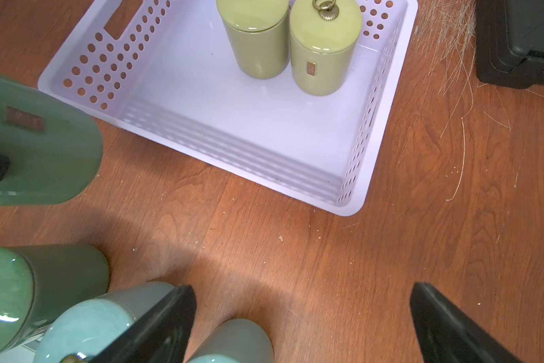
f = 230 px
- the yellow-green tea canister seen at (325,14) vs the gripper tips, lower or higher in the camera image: higher
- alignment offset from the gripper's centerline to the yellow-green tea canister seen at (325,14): 1.8 cm right; 11.5 cm up
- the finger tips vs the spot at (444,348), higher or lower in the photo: higher
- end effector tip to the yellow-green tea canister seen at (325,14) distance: 24.1 cm
